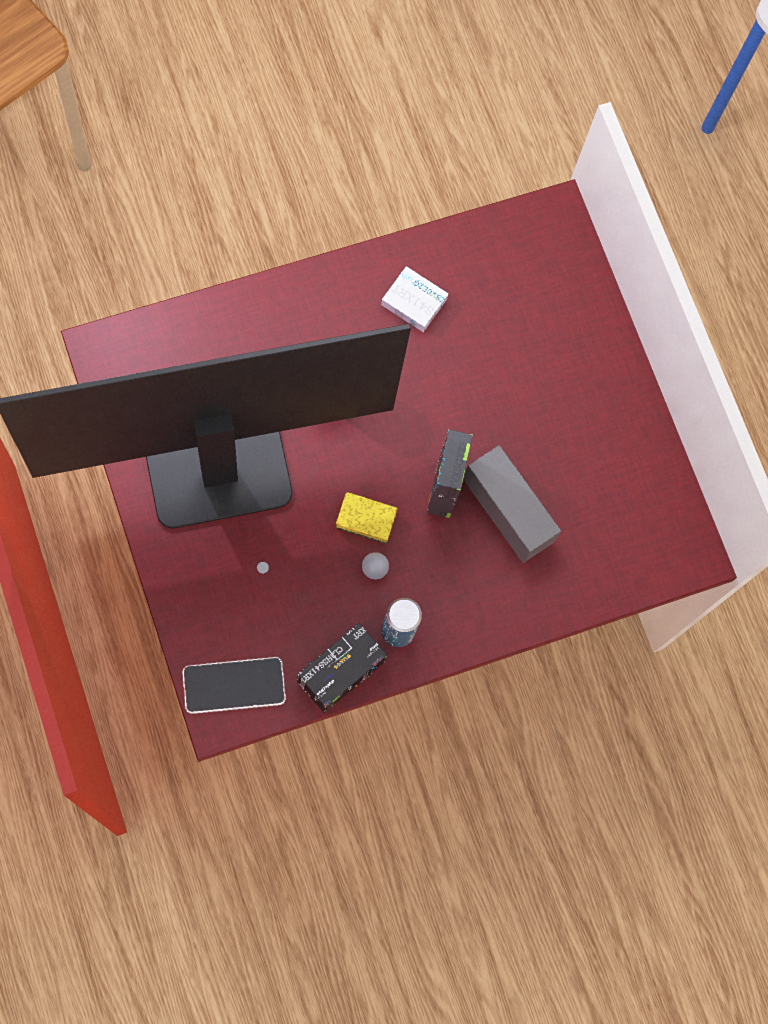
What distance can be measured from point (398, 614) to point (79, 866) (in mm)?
998

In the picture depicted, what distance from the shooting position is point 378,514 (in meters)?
2.638

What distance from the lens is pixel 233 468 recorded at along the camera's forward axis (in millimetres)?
2580

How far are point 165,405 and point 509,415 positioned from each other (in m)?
0.659

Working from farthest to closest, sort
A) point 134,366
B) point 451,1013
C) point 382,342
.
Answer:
point 451,1013 > point 134,366 > point 382,342

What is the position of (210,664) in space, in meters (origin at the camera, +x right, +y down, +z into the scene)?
(-0.271, 0.238, 2.577)

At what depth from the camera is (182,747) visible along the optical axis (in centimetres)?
317.5

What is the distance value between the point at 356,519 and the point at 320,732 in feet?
2.314

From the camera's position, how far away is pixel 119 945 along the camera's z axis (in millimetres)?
3072

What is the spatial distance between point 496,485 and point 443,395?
205 millimetres

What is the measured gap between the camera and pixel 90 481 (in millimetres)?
3299

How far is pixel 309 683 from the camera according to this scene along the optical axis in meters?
2.516

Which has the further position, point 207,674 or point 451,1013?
point 451,1013

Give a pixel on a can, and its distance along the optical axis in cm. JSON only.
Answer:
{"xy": [401, 622], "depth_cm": 248.5}

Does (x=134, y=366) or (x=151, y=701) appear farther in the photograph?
(x=151, y=701)

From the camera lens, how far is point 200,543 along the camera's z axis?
263.4 cm

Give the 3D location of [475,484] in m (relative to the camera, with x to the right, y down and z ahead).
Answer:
(0.146, -0.044, 2.641)

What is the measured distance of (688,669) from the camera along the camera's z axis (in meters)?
3.278
